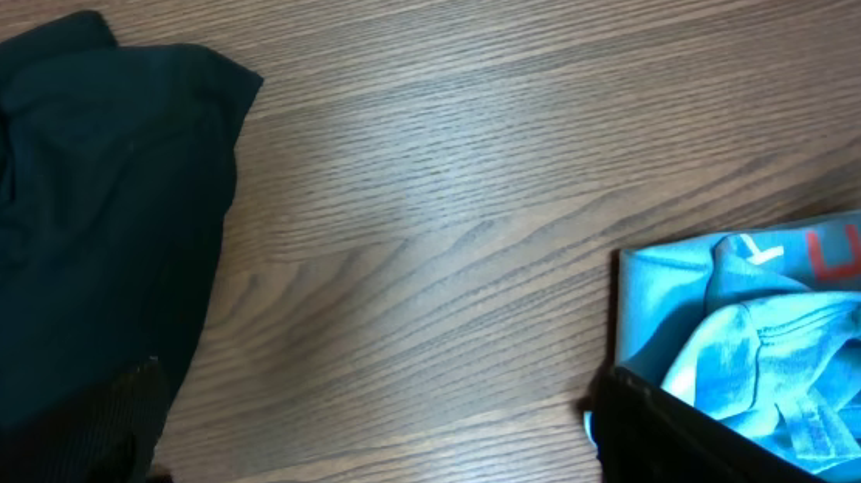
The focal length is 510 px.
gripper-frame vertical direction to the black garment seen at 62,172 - down
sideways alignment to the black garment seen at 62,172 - left 17.7 cm
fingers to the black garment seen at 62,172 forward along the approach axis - 18.7 cm
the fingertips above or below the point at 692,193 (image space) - below
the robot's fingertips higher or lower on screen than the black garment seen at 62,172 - lower
